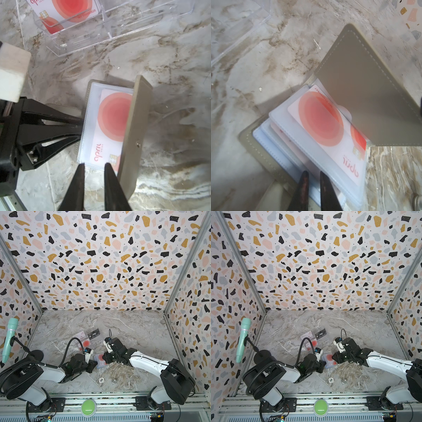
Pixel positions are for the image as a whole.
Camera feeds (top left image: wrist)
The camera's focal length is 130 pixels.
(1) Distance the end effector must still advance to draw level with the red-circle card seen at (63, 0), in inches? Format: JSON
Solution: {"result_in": 5.7}
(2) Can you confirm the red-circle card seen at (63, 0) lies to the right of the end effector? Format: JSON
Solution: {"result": false}
